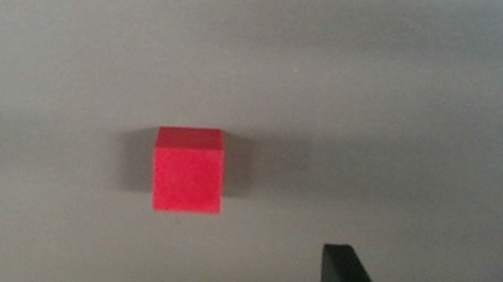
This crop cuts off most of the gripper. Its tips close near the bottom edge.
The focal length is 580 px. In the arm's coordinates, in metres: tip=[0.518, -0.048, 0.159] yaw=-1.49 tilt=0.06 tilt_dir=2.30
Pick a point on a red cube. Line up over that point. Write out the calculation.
Red cube: pixel (188, 155)
Where the gripper would land: (177, 160)
Error right in the image ≈ 0.005 m
Error up in the image ≈ 0.003 m
Image right, in the arm's axes = (cos(yaw), sin(yaw)) = (cos(-1.49), sin(-1.49)) = (0.081, -0.997)
Image up, in the arm's axes = (-sin(yaw), cos(yaw)) = (0.997, 0.081)
Move = error right × image right + error up × image up = 0.005 × (0.081, -0.997) + 0.003 × (0.997, 0.081) = (0.003, -0.005) m
Target = tip + move = (0.518, -0.048) + (0.003, -0.005) = (0.521, -0.053) m
Distance to move = √(0.003² + (-0.005)²) = 0.006 m
Lined up already (within 0.02 m)? 0.006 < 0.02, so yes
